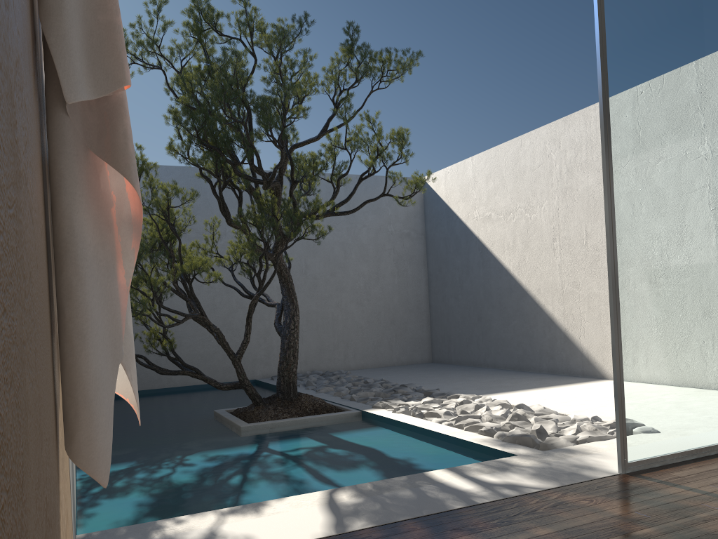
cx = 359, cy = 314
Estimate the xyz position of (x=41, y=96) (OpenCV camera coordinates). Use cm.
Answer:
(-62, -43, 122)

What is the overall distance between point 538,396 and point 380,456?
2219 mm

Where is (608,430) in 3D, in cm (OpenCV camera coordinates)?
(151, 70, 375)

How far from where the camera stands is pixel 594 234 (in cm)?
627

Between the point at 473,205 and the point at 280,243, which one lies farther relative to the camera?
the point at 473,205

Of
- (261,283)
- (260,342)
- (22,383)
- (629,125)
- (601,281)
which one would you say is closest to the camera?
(22,383)

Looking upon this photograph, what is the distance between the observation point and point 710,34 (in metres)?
3.16

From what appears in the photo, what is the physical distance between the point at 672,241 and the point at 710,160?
0.51m

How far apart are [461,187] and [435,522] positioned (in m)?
6.61

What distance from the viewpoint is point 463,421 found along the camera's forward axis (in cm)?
420

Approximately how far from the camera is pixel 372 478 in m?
3.17

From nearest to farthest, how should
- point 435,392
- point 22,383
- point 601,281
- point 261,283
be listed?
1. point 22,383
2. point 261,283
3. point 435,392
4. point 601,281

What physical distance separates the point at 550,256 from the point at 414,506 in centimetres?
494

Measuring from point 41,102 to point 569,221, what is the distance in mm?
6115

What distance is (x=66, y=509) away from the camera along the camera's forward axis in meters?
1.42

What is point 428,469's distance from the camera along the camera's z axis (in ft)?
10.8

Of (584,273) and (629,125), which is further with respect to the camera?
(584,273)

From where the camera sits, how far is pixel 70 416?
3.50ft

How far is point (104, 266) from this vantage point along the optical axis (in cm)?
121

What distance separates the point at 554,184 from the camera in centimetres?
675

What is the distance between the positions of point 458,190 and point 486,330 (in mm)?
1951

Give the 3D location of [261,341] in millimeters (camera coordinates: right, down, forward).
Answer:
(-1288, 354, 8165)

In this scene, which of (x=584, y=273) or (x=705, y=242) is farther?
(x=584, y=273)
